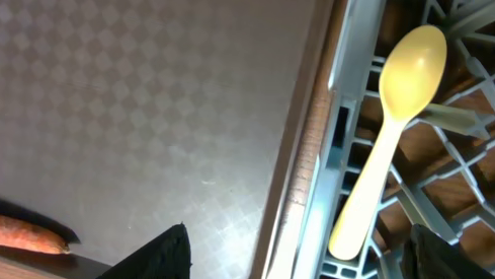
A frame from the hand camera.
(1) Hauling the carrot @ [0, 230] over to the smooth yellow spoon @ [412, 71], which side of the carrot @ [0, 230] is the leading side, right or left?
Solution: right
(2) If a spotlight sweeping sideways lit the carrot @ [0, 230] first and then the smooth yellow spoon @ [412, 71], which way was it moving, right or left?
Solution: right
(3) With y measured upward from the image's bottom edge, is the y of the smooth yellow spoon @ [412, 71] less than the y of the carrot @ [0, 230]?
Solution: no
